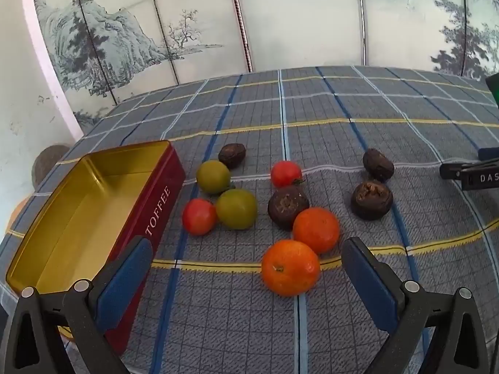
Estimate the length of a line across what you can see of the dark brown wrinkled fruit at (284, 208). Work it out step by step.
Real span: about 3.6 cm
Edge pixels: (274, 222), (300, 189)
Span in pixels = sqrt((300 - 274)^2 + (222 - 189)^2) = 42 px
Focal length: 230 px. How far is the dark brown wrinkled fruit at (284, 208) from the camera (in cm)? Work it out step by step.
Depth = focal length * real span / span in pixels = 230 * 3.6 / 42 = 19.7 cm
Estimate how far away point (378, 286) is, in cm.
6.4
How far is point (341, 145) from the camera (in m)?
0.267
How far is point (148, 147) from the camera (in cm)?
27.0
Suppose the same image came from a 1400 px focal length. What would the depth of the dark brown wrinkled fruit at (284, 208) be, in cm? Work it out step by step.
Depth = focal length * real span / span in pixels = 1400 * 3.6 / 42 = 120.0 cm
